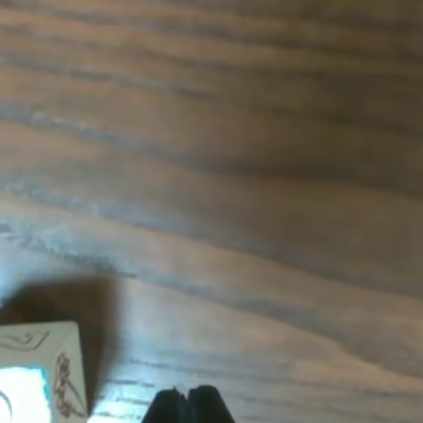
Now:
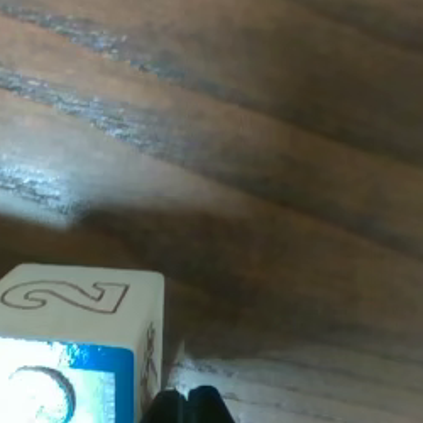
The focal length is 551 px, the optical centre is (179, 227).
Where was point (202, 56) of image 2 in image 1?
[55, 183]
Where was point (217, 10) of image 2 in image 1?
[62, 154]
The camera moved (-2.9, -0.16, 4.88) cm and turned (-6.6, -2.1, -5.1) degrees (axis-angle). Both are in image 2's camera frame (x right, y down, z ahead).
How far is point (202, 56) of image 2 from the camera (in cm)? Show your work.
Match in image 1: (55, 183)
Lens distortion: small
Corrected for the turn = (55, 183) rotated by (6.6, 2.1, 5.1) degrees = (81, 109)
Shift in x = 81 - 202 = -121 px
Pixels from centre = 81 - 179 = -98 px
Depth = (focal length × move right - pixels from centre × move ahead) / shift = (551 × (-2.9) - (-98) × 4.88) / (-121) = (-1597.9 - (-478.24)) / (-121) = -1119.66 / (-121) = 9.3 cm
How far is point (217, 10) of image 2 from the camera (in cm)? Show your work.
Match in image 1: (62, 154)
Lens distortion: small
Corrected for the turn = (62, 154) rotated by (6.6, 2.1, 5.1) degrees = (90, 79)
Shift in x = 90 - 217 = -127 px
Pixels from centre = 90 - 179 = -89 px
Depth = (focal length × move right - pixels from centre × move ahead) / shift = (551 × (-2.9) - (-89) × 4.88) / (-127) = (-1597.9 - (-434.32)) / (-127) = -1163.58 / (-127) = 9.2 cm
